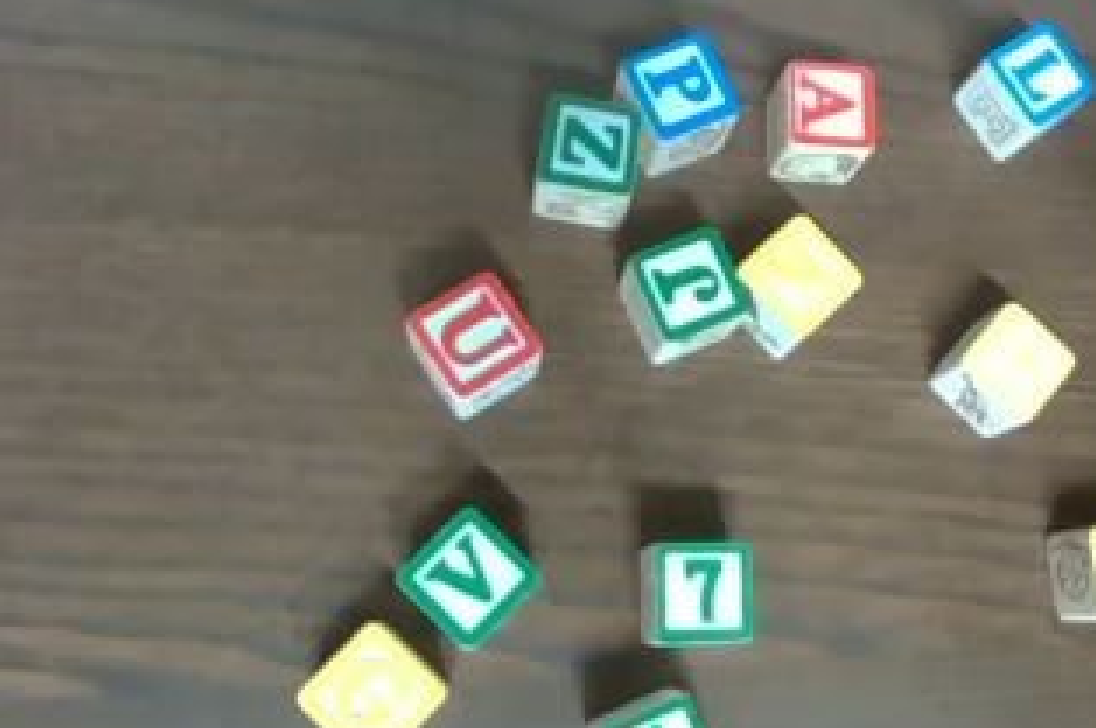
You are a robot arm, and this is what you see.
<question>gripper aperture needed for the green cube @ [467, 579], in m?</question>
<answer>0.03</answer>
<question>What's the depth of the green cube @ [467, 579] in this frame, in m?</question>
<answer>0.32</answer>
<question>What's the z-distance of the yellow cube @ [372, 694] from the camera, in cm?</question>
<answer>32</answer>
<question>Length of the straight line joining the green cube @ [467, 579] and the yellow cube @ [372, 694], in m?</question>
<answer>0.04</answer>
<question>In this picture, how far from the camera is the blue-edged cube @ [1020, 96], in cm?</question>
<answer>38</answer>
